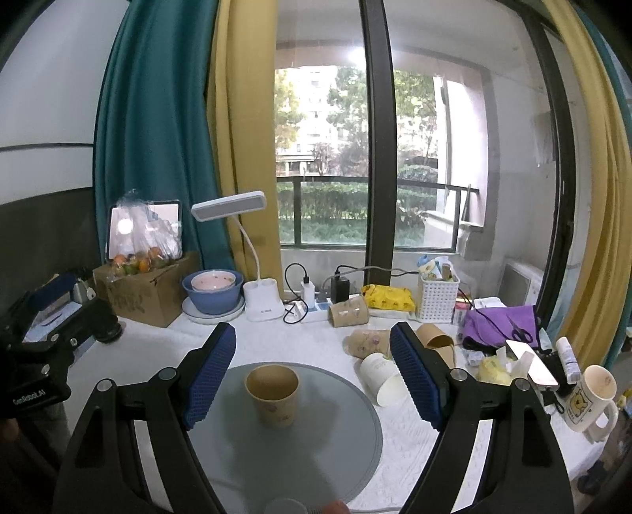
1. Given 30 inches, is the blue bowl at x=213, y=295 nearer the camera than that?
Yes.
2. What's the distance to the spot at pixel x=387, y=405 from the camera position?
12.5 inches.
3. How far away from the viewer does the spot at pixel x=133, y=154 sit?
It's roughly 22.1 inches from the lens.
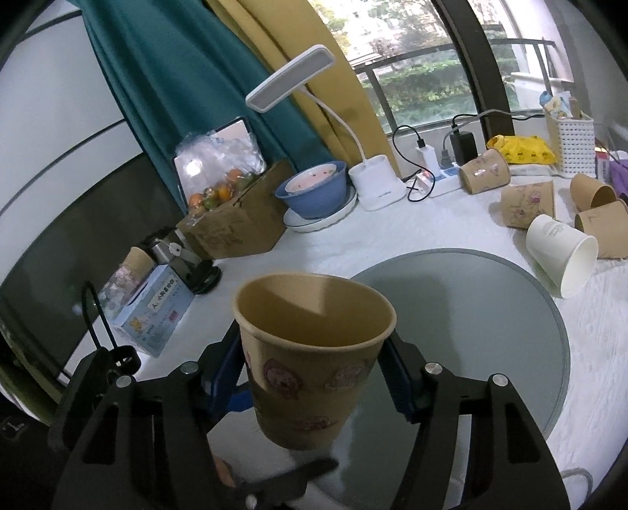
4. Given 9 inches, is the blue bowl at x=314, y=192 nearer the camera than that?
No.
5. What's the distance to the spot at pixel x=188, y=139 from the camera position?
21.8 inches.
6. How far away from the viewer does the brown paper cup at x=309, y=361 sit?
It's roughly 2.8 inches from the lens.
